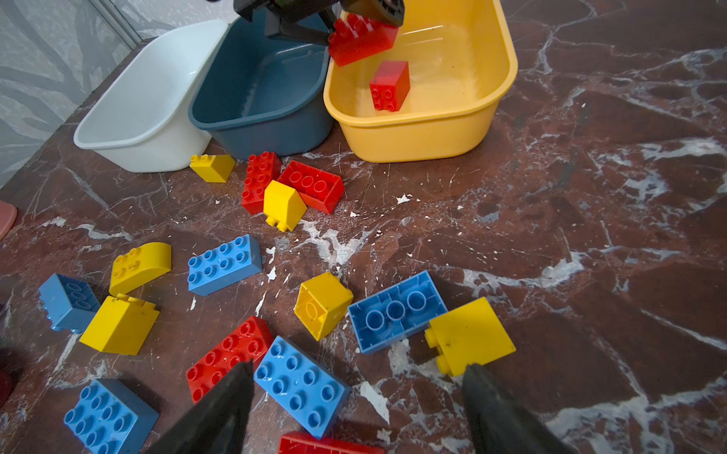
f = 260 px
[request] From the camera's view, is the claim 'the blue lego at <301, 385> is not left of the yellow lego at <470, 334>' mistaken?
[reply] yes
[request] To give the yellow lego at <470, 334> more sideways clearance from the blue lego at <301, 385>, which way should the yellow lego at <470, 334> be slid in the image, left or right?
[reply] right
